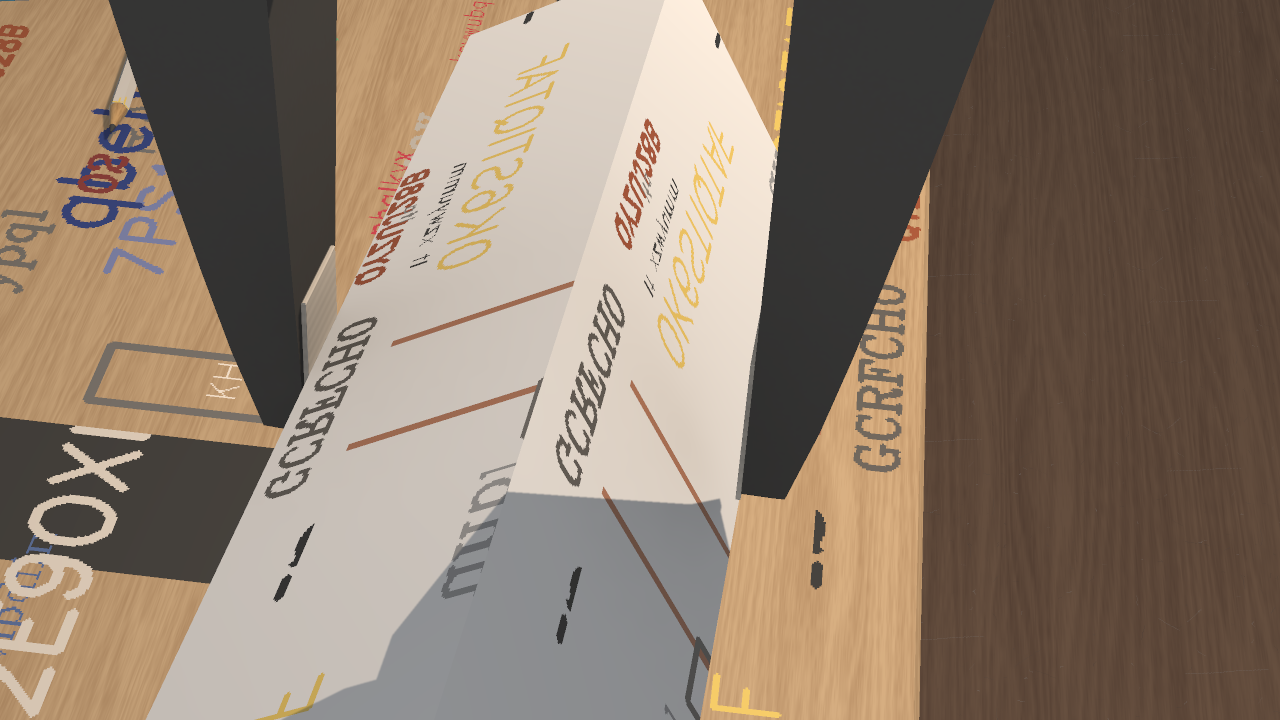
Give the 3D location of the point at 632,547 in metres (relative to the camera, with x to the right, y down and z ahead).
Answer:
(-0.001, 0.023, 0.257)

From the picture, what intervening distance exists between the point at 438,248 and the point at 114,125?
633 millimetres

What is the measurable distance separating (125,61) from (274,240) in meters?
0.694

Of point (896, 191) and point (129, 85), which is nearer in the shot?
point (896, 191)

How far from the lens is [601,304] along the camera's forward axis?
270mm

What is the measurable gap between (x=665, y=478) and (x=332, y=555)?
53 millimetres

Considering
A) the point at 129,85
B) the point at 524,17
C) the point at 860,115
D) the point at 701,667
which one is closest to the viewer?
the point at 860,115

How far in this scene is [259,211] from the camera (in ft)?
0.847

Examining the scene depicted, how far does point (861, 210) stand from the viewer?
0.244 meters

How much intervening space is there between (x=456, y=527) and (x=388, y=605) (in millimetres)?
12

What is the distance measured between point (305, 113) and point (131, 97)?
0.672 meters

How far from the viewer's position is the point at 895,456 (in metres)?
0.773

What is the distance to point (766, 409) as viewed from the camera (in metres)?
0.267

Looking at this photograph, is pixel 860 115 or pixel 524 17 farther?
pixel 524 17

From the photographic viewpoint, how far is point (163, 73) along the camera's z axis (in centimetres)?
24.6

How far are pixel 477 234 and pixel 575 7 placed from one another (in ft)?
0.226

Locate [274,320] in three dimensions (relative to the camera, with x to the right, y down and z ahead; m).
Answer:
(-0.047, -0.005, 0.270)

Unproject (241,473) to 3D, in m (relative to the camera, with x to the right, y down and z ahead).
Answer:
(-0.141, 0.040, 0.752)

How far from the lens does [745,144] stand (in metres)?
0.345

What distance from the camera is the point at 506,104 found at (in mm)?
323

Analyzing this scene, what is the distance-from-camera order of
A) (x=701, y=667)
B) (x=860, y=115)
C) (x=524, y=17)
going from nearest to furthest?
(x=860, y=115), (x=701, y=667), (x=524, y=17)

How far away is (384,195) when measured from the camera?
871mm
